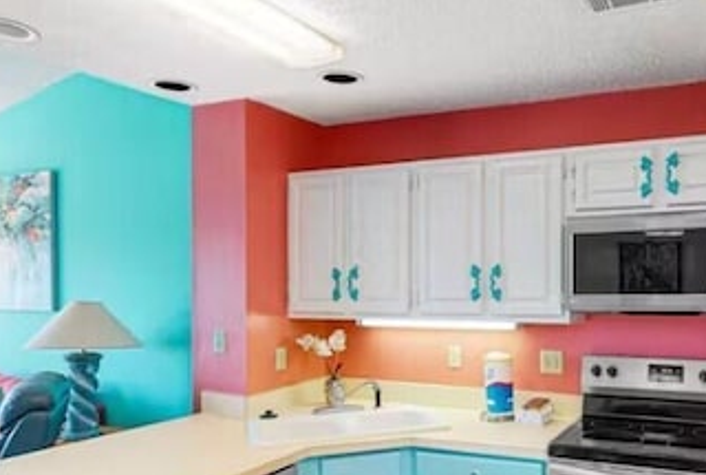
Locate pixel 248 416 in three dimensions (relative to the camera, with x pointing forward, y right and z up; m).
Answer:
(3.06, -0.48, -0.87)

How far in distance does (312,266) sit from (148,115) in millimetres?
1275

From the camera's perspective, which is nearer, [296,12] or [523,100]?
[296,12]

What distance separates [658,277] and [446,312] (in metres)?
0.97

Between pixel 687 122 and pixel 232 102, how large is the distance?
2145 mm

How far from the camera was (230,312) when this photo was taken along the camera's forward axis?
3144 millimetres

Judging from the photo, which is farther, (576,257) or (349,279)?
(349,279)

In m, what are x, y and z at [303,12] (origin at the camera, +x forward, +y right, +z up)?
(2.18, -0.14, 0.73)

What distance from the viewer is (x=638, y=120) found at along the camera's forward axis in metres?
2.65

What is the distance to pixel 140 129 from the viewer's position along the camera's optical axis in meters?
3.78

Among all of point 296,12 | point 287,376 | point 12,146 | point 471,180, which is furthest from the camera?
point 12,146

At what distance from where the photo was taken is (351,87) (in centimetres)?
291

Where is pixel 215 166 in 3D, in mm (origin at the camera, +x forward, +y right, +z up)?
(3277, -634, 330)

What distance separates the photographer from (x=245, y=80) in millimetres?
2920

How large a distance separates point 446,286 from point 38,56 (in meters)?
1.85

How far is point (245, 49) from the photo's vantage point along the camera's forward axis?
253 cm

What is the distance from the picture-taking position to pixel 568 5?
1.95m

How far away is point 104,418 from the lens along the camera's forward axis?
3739mm

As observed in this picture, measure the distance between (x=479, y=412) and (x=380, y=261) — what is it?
885mm

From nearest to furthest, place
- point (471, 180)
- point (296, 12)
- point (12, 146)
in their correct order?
point (296, 12) → point (471, 180) → point (12, 146)

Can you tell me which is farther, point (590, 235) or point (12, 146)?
point (12, 146)

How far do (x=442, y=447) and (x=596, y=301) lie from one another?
0.87 meters

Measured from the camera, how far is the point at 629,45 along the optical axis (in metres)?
2.21
